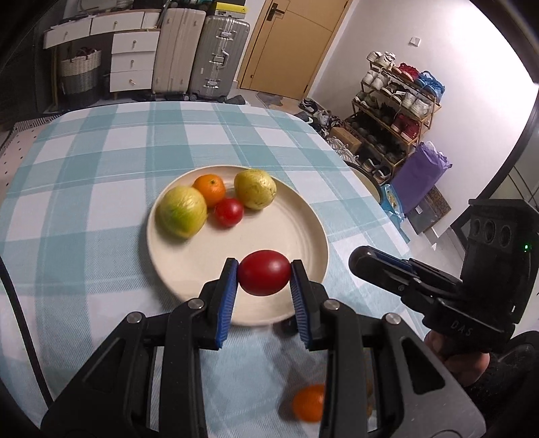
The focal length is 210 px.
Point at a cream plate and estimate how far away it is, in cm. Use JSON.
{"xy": [287, 227], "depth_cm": 26.4}
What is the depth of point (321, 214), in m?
0.310
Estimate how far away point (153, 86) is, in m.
1.195
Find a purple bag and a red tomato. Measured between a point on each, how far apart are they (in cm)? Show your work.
Purple bag: pixel (423, 167), depth ~ 108.8 cm
Red tomato: pixel (264, 271), depth ~ 10.9 cm
Difference across the image ~ 114.4 cm
Depth difference = 108.8 - 10.9 = 97.9 cm
Total distance = sqrt(difference across the image**2 + depth difference**2) = sqrt(114.4**2 + 97.9**2) = 150.6 cm
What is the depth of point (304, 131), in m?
0.505
